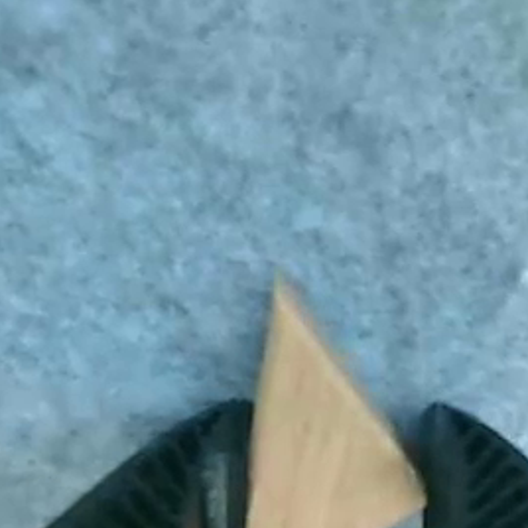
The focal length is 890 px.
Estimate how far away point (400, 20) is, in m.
0.105
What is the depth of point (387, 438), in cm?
10.9
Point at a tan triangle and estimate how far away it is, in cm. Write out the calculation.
Position in the image: (331, 473)
Endpoints: (252, 451), (415, 477)
Size in the image = sqrt((415 - 252)**2 + (477 - 451)**2) = 165 px
Real size ~ 2.0 cm
Distance from the camera = focal length * real size / size in the image = 890 * 2.0 / 165 = 10.8 cm
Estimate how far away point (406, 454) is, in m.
0.117
